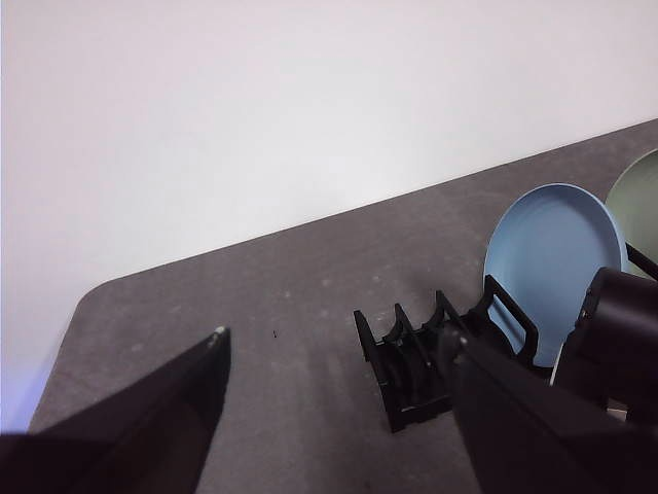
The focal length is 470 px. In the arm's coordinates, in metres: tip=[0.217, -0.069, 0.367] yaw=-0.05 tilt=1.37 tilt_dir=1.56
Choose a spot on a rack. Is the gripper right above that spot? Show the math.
Rack: pixel (406, 360)
Spot straight below the gripper: below the picture
Error right in the picture ≈ 0.020 m
Error up in the picture ≈ 0.298 m
Picture right, in the arm's axes = (cos(yaw), sin(yaw)) = (cos(-0.05), sin(-0.05)) = (0.999, -0.050)
Picture up, in the arm's axes = (-sin(yaw), cos(yaw)) = (0.050, 0.999)
Move = error right · picture right + error up · picture up = 0.020 · (0.999, -0.050) + 0.298 · (0.050, 0.999) = (0.035, 0.297) m
New position = tip + move = (0.217, -0.069) + (0.035, 0.297) = (0.252, 0.228) m
Length of the move = √(0.035² + 0.297²) = 0.299 m
Lined up (within 0.02 m)? 0.299 ≥ 0.02, so no
